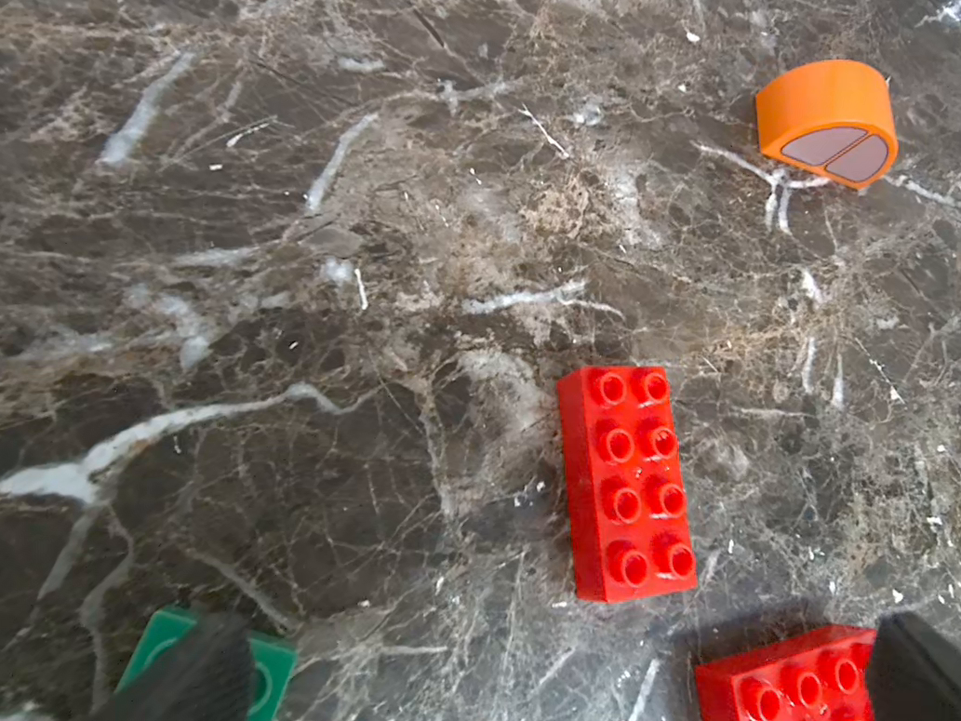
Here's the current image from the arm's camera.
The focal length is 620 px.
Sideways move to line up with the longer red brick located at <627, 484>, please. (in millimeters) Use signs: + is left. -> -22
Along the line the hand is pointing, how far ahead of the fingertips does the longer red brick located at <627, 484> lie, in millimeters? -> 82
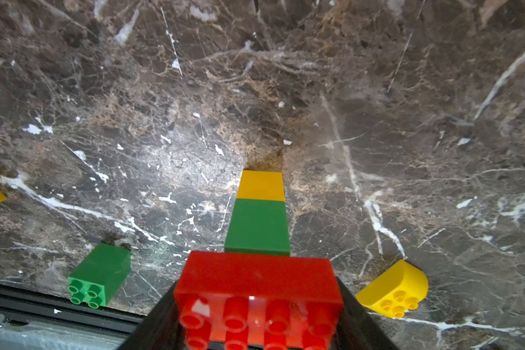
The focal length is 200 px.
Sideways move to line up with the small green brick located at <99, 274>, please. (in millimeters) Count left as positive. -> +146
Along the line the hand is pointing, how far ahead of the fingertips does the small green brick located at <99, 274> lie, in millimeters? -> 61
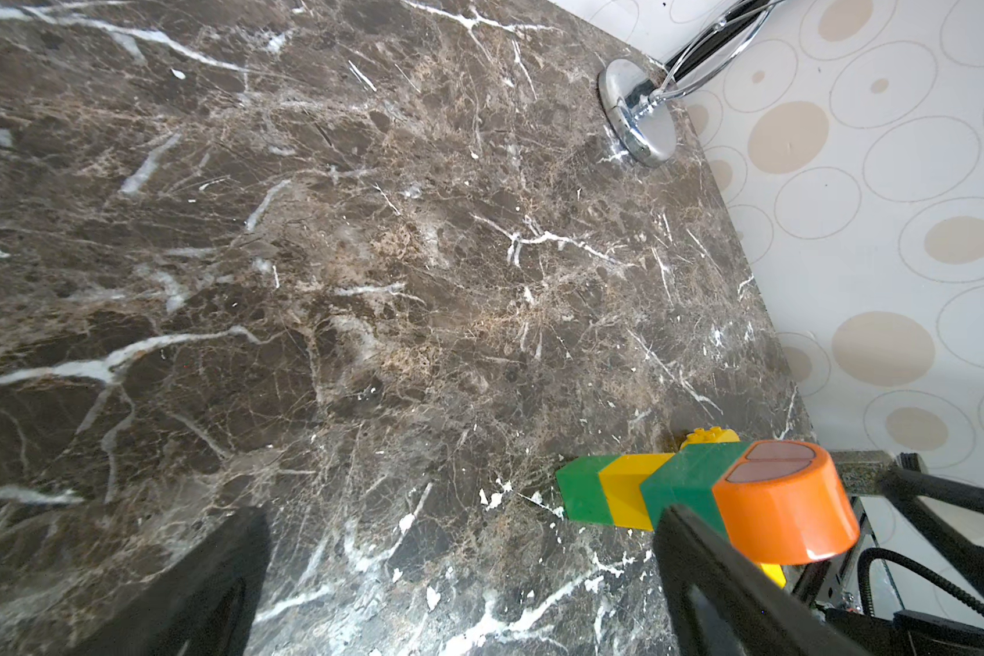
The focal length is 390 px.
Sideways move to line up with the orange dome located at <782, 502>, please. (in millimeters) Use signs: + is left. -> -139
Along the line the hand is pointing, how far ahead of the fingertips does the orange dome located at <782, 502> lie, in millimeters? -> 52
